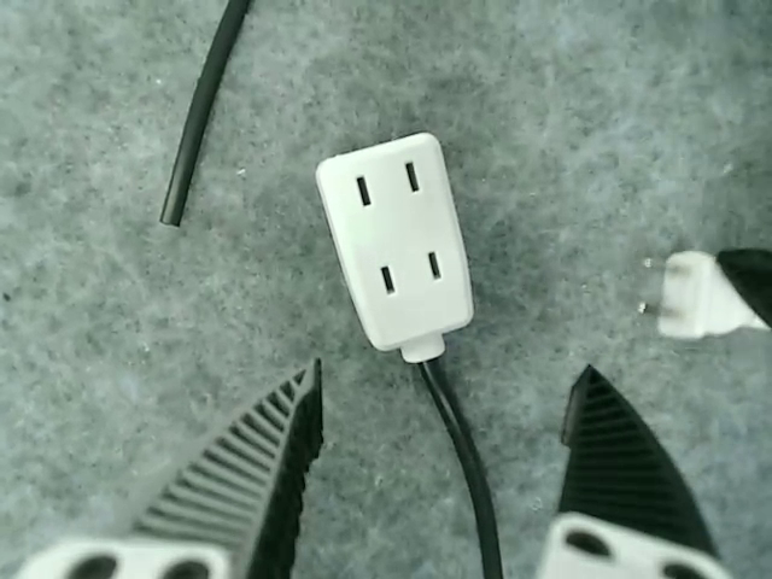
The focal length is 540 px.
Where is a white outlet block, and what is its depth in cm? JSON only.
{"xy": [397, 241], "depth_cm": 13.0}
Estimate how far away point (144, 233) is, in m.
0.144
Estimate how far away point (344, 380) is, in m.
0.151
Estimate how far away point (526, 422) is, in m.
0.159
